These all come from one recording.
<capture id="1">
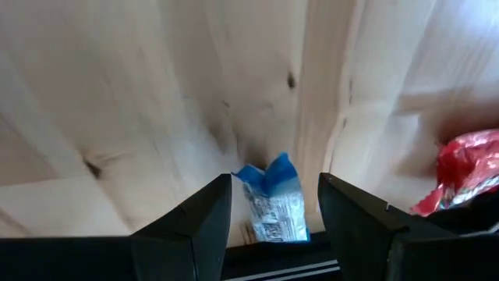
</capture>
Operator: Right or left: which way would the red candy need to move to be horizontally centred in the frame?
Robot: left
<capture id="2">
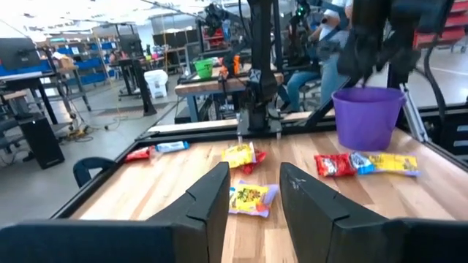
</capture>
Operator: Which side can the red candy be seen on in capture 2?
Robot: right
